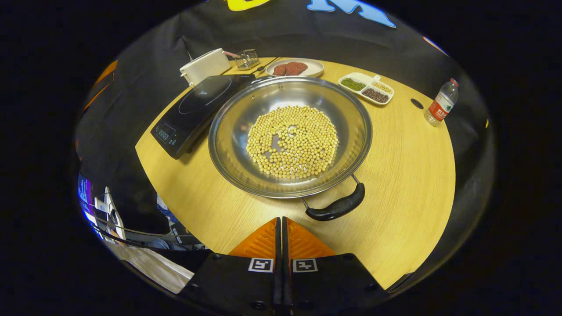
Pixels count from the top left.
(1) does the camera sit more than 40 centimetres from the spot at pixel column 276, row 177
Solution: No.
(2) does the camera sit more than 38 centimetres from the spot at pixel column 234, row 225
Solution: No.
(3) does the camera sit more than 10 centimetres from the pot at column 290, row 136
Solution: Yes.
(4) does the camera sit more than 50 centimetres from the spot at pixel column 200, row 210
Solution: No.
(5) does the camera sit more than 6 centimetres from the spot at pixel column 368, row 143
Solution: Yes.
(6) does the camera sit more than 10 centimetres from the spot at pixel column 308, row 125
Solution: Yes.
